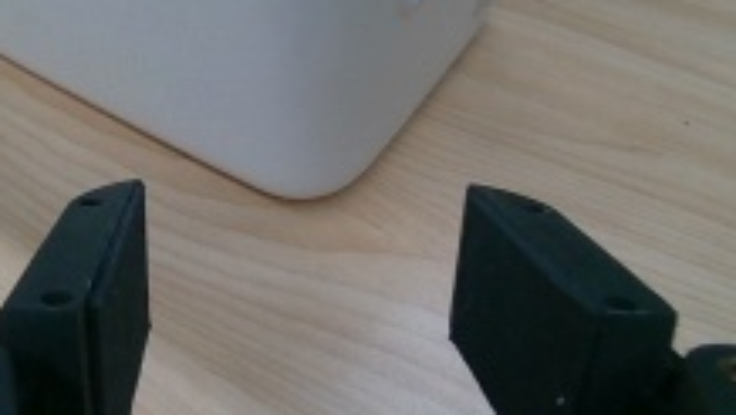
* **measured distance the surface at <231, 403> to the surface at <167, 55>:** 5.0 in.
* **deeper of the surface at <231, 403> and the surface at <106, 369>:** The surface at <231, 403>.
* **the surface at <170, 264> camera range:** 11.2 in.
